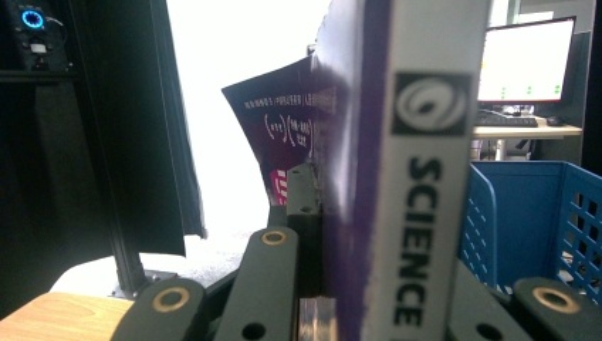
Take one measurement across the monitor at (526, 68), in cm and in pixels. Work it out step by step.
Actual span ≈ 37.4 cm
Edges: (526, 23), (526, 103)
Apparent span = 103 - 23 = 80 px
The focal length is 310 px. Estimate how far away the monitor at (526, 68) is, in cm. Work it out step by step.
Depth = focal length × actual span / apparent span = 310 × 37.4 / 80 = 144.9 cm
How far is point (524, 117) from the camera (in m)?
1.53
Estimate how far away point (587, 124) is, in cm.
113.3
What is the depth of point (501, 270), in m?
0.32
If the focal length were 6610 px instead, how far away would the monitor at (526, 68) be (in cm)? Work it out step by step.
Depth = focal length × actual span / apparent span = 6610 × 37.4 / 80 = 3090.2 cm
